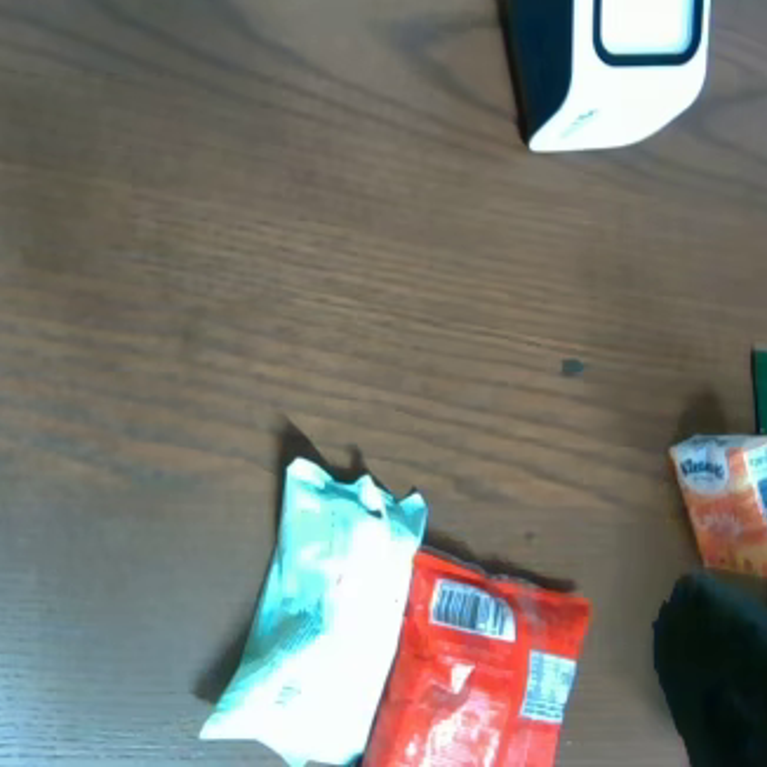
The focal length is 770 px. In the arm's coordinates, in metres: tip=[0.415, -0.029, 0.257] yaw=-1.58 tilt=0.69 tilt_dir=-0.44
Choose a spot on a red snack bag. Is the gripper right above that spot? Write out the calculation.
Red snack bag: at (495, 629)
Spot straight below the gripper: (90, 506)
Error right in the picture ~ 0.190 m
Error up in the picture ~ -0.057 m
Picture right, in the arm's axes = (cos(yaw), sin(yaw)) = (cos(-1.58), sin(-1.58)) = (-0.009, -1.000)
Picture up, in the arm's axes = (-sin(yaw), cos(yaw)) = (1.000, -0.009)
Move = error right * picture right + error up * picture up = 0.190 * (-0.009, -1.000) + (-0.057) * (1.000, -0.009) = (-0.059, -0.189) m
Target = tip + move = (0.415, -0.029) + (-0.059, -0.189) = (0.356, -0.218) m
Distance to move = sqrt((-0.059)**2 + (-0.189)**2) = 0.198 m
Lined up (within 0.02 m)? 0.198 >= 0.02, so no
